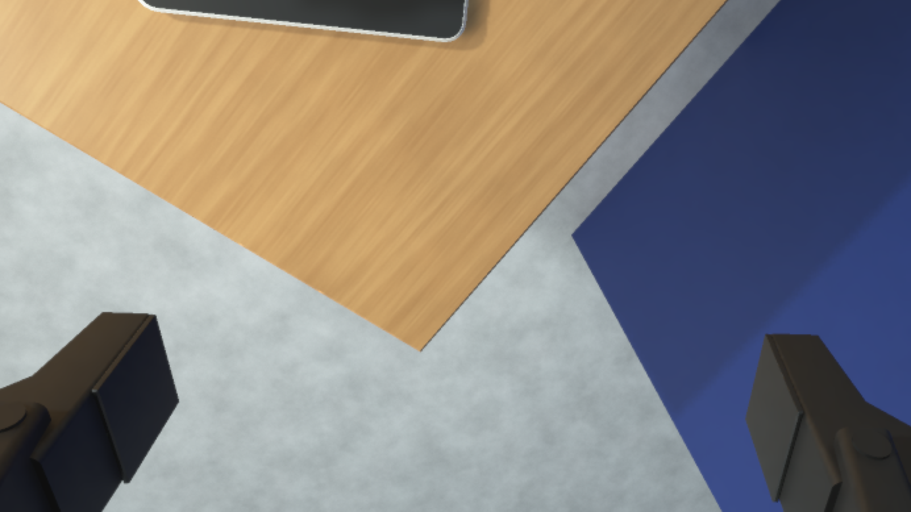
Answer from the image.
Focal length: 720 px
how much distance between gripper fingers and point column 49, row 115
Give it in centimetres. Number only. 33.0
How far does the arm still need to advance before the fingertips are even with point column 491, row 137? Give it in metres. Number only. 0.273
